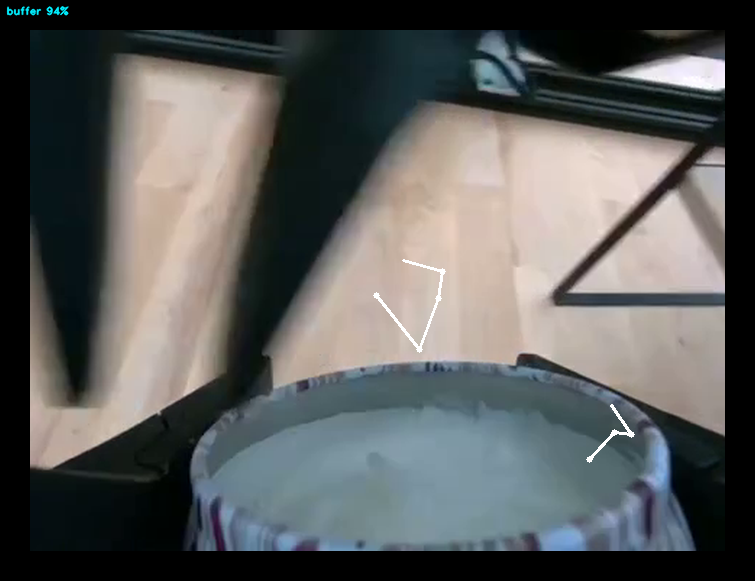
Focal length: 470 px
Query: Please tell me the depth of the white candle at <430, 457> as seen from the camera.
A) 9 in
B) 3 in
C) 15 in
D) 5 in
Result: B
